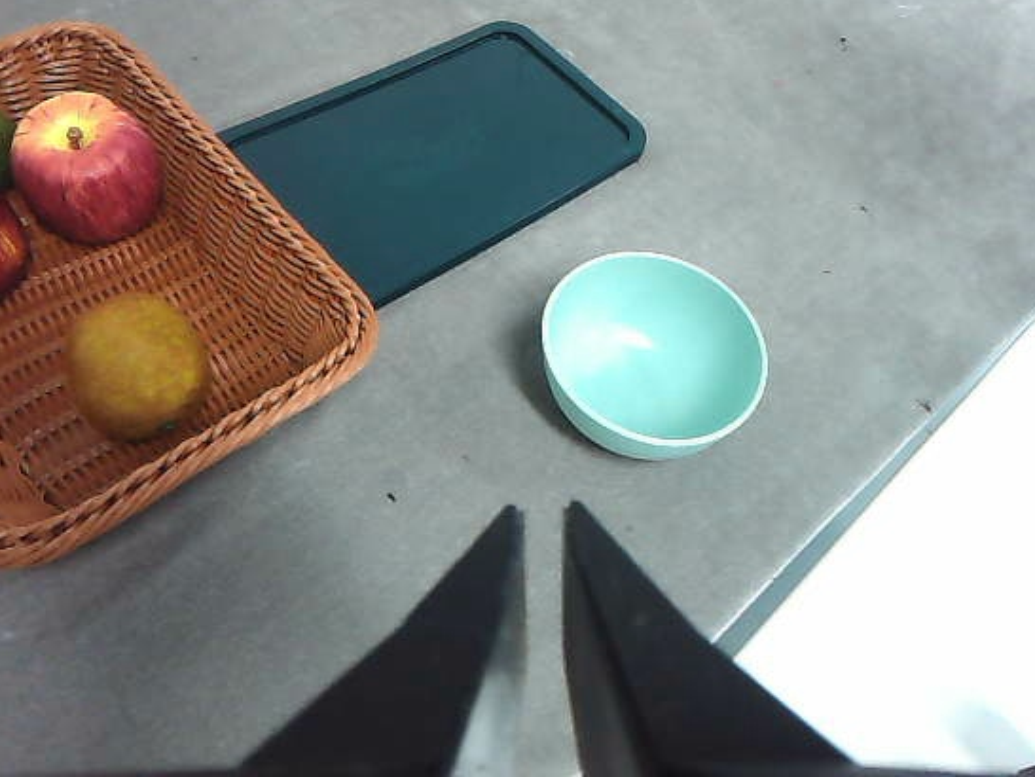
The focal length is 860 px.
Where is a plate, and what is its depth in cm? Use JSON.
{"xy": [435, 150], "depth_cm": 57.3}
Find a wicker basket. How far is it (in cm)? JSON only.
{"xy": [283, 273], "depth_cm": 44.0}
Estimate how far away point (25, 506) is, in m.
0.379
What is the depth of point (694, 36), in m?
0.700
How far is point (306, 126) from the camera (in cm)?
56.6
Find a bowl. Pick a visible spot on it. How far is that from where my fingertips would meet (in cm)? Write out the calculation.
Where the fingertips would meet: at (552, 530), depth: about 12.3 cm
Bowl: at (654, 351), depth: about 51.1 cm
Ahead = object depth - fingertip depth = 51.1 - 12.3 = 38.8 cm
Right of the fingertips: about 6.4 cm
Down from the fingertips: about -1.3 cm
Straight-line distance = sqrt(ahead^2 + right^2 + down^2) = sqrt(38.8^2 + 6.4^2 + (-1.3)^2) = 39.3 cm
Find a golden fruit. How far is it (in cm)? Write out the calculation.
Position in the image: (137, 366)
Edge pixels: (104, 302), (167, 428)
Apparent size = sqrt((167 - 104)^2 + (428 - 302)^2) = 141 px
Actual size: about 6.6 cm
Depth = focal length * actual size / apparent size = 860 * 6.6 / 141 = 40.3 cm
